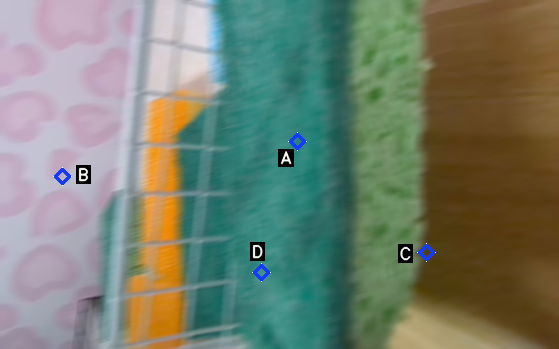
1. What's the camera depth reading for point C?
12.8 centimetres, roughly.
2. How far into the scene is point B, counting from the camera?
Depth: 60.4 centimetres.
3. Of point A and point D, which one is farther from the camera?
That would be point D.
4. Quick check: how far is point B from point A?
approx 58.0 centimetres
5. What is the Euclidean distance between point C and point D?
My estimate is 4.7 centimetres.
